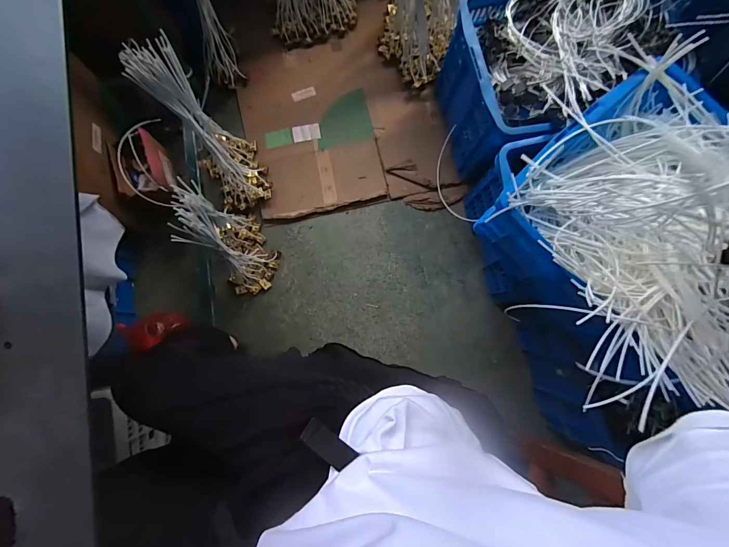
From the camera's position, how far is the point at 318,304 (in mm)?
1256

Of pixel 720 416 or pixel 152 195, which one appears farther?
pixel 152 195

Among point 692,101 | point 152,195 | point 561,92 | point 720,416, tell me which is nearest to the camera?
point 720,416

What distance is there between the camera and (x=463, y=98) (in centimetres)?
115.6

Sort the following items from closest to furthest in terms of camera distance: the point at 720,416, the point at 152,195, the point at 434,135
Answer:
the point at 720,416
the point at 152,195
the point at 434,135

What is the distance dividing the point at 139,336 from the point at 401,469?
3.567 ft

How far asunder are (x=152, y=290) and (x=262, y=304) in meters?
0.458

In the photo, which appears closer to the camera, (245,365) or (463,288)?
(245,365)

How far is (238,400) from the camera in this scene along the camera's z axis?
1.582ft

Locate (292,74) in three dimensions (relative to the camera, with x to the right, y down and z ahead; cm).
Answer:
(-28.9, -80.0, 143.7)

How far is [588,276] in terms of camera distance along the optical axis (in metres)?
0.609

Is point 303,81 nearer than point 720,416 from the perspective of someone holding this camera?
No

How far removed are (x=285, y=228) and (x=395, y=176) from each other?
0.451 meters

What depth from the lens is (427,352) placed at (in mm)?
1247

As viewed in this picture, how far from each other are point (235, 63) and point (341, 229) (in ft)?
2.565

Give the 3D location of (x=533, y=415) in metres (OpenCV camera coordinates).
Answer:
(0.541, 0.453, 1.144)

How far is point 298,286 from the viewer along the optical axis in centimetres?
127.7

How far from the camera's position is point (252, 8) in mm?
1423

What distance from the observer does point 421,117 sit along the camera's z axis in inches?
54.44

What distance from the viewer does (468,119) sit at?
1160 millimetres

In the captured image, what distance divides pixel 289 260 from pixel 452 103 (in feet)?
2.645

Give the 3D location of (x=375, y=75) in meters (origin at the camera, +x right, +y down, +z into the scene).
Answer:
(0.044, -0.783, 1.418)

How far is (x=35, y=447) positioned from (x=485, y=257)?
3.765 feet
